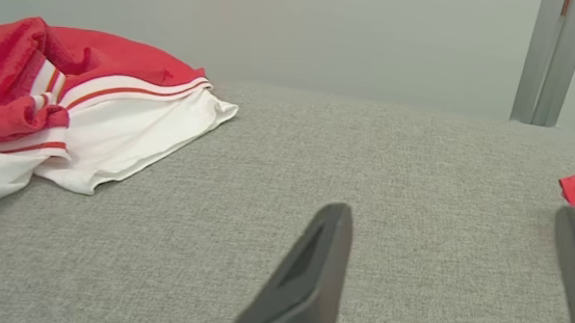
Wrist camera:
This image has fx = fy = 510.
spatial distance the spot at <197, 87> to the shallow groove @ <305, 254>: 35 cm
est. distance the spot at <297, 300> to the spot at <31, 264>: 22 cm
depth to the spot at <504, 47>: 68 cm
